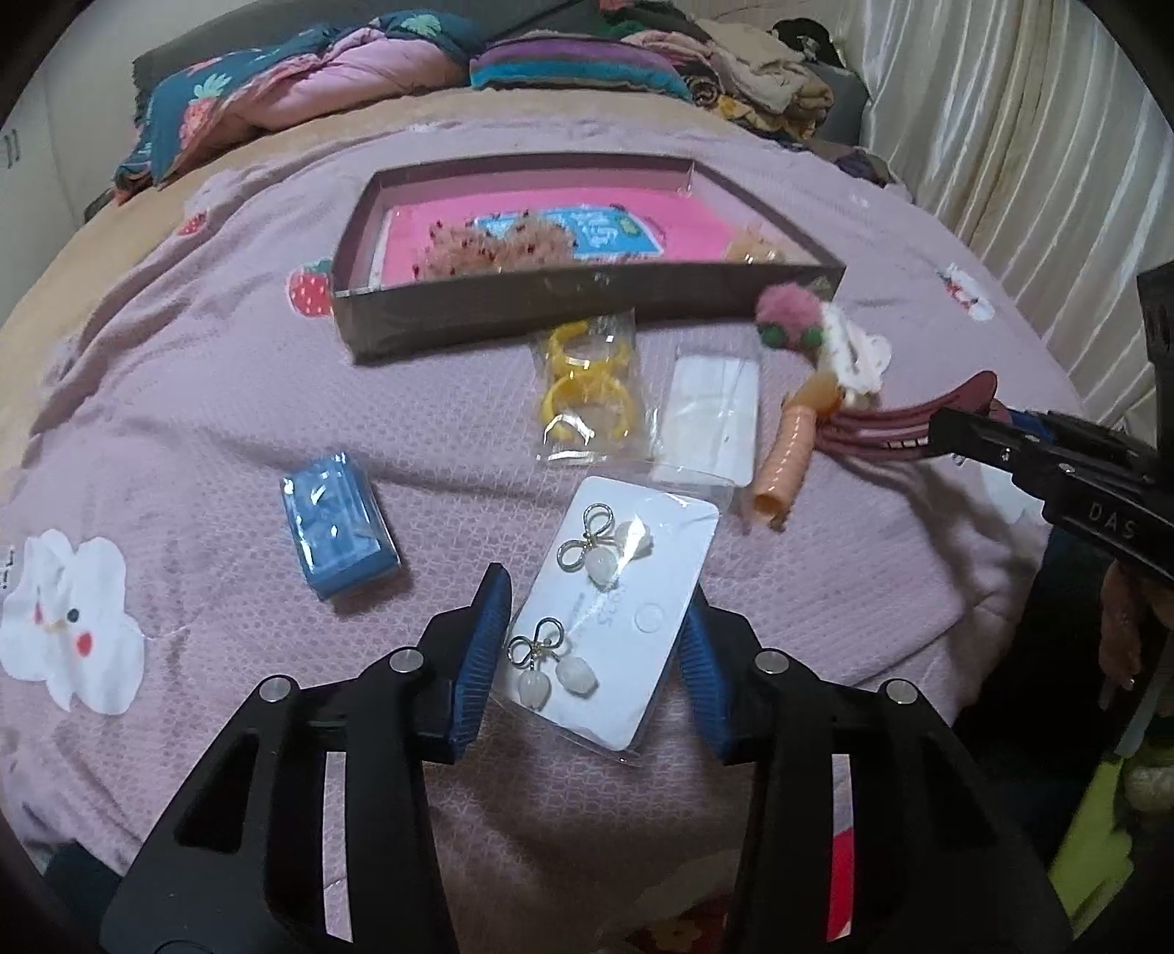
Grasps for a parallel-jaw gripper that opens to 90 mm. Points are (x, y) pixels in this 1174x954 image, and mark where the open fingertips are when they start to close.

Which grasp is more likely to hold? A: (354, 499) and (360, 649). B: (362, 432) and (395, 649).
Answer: B

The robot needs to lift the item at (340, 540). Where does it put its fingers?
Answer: [[283, 565], [410, 503]]

